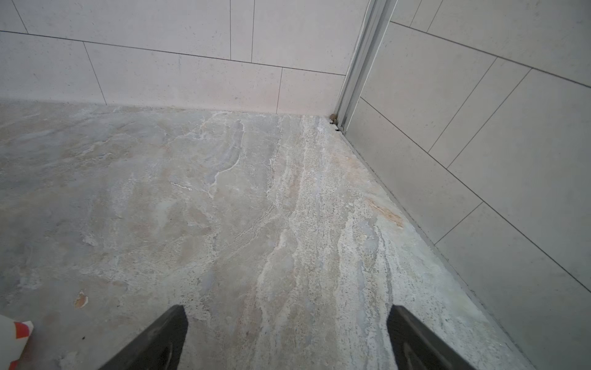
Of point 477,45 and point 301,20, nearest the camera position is point 477,45.
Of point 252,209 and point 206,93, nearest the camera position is point 252,209.
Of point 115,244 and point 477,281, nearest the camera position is point 115,244.
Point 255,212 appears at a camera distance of 9 inches.
